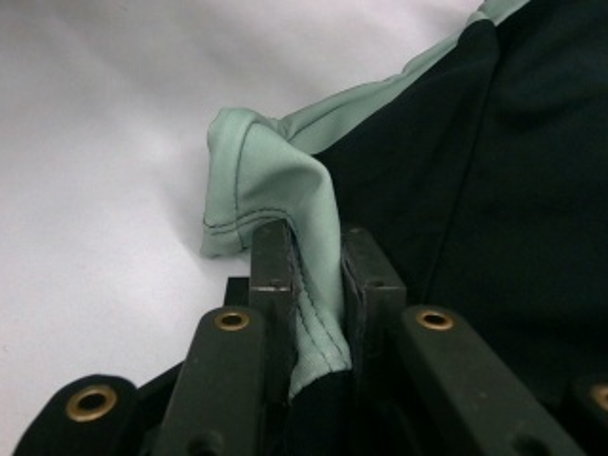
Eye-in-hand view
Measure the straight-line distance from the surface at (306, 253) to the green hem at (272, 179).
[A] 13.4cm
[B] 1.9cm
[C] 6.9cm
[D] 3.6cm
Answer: B
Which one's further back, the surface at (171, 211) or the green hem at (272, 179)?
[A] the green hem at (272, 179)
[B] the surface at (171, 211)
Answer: B
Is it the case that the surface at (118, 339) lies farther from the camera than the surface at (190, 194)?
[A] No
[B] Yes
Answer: A
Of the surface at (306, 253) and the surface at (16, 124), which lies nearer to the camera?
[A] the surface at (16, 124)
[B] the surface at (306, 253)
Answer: B
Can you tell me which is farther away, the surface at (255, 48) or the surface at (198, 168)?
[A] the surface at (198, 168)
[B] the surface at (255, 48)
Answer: B
